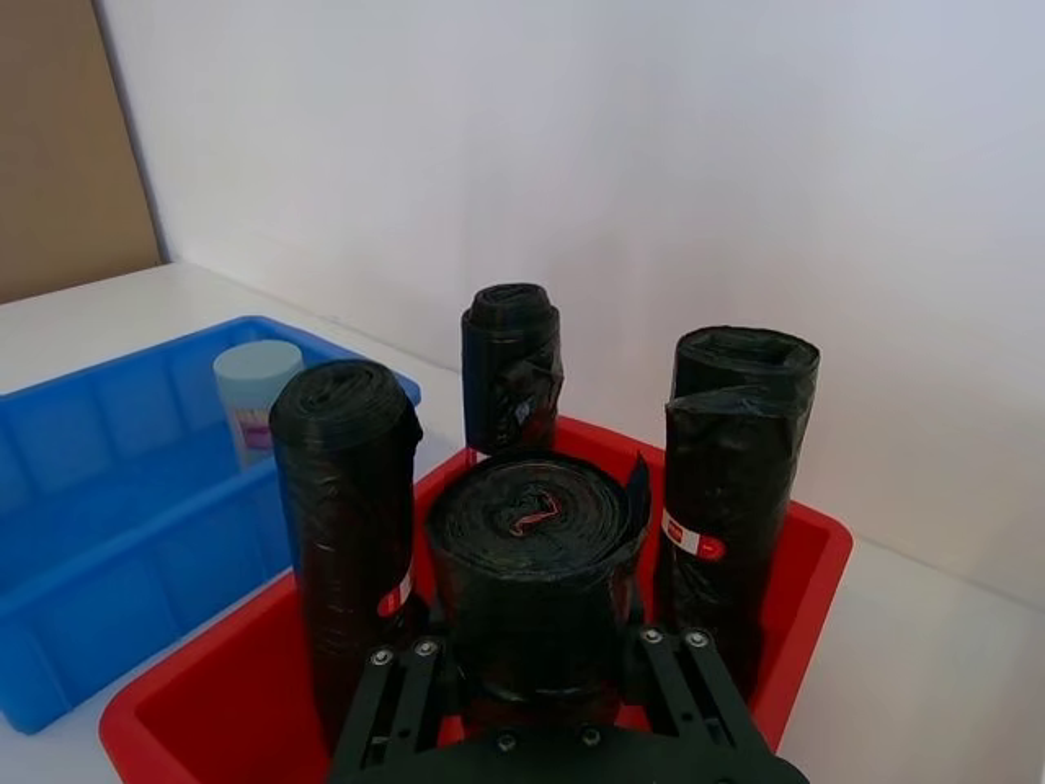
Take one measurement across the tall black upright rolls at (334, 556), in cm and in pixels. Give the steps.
Actual span ≈ 3.7 cm
Endpoints: (293, 563), (410, 544)
Span in pixels = √((410 − 293)² + (563 − 544)²) = 119 px
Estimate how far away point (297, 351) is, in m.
0.383
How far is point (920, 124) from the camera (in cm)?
28.6
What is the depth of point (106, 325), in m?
0.605
